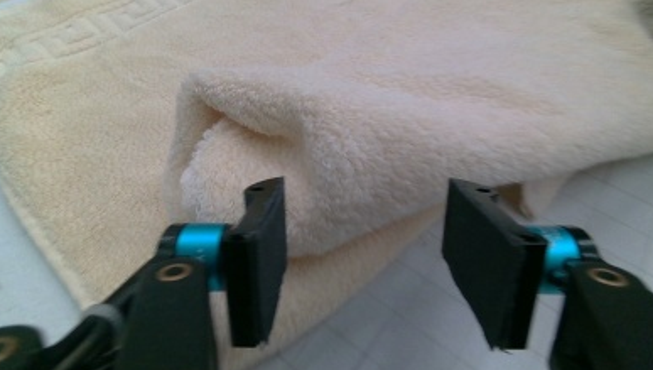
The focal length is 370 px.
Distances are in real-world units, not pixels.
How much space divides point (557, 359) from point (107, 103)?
0.772 feet

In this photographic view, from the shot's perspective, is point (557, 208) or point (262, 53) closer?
point (557, 208)

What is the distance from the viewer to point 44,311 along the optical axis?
14.2 cm

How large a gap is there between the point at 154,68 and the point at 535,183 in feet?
0.736

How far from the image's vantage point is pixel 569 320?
66 mm

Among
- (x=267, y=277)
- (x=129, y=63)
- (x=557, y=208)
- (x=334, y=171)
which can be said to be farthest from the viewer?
(x=129, y=63)

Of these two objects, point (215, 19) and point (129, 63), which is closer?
point (129, 63)

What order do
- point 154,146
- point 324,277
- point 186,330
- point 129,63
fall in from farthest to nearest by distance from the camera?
1. point 129,63
2. point 154,146
3. point 324,277
4. point 186,330

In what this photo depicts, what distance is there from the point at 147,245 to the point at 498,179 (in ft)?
0.467

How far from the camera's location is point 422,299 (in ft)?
0.476

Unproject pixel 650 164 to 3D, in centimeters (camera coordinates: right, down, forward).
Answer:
(16.8, -1.0, 18.6)

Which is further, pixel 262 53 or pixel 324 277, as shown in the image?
pixel 262 53

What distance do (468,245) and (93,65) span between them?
248 mm

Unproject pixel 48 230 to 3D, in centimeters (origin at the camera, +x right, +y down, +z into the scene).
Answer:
(-12.4, 2.0, 16.3)

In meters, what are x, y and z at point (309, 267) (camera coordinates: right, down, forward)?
(-0.006, 0.029, 0.130)

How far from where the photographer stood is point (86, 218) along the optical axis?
166 mm

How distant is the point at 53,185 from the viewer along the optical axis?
0.177m

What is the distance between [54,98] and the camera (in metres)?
0.214

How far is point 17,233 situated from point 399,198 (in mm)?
167

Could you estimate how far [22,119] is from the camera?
0.204 meters

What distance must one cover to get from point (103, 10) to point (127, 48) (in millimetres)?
57

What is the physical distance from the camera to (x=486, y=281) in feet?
0.259

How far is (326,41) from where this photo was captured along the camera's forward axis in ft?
0.806
